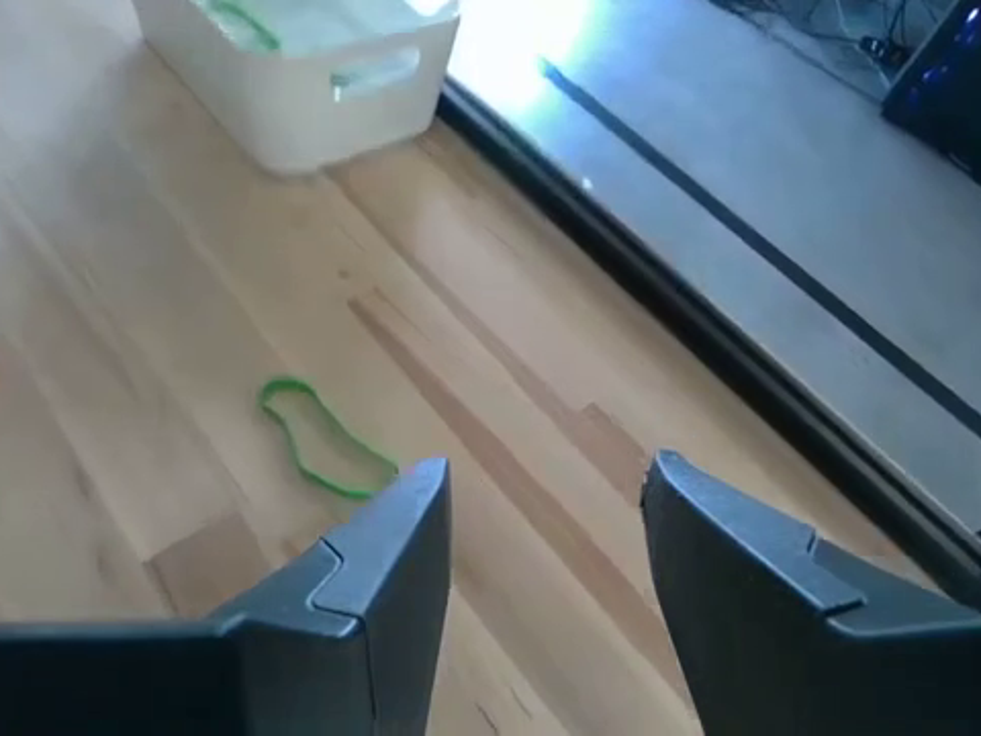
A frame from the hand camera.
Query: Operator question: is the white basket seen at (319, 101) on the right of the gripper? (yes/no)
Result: No
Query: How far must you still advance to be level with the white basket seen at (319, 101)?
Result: 10.9 in forward.
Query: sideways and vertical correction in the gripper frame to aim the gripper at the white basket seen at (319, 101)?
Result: 4.0 in left; 2.6 in up.
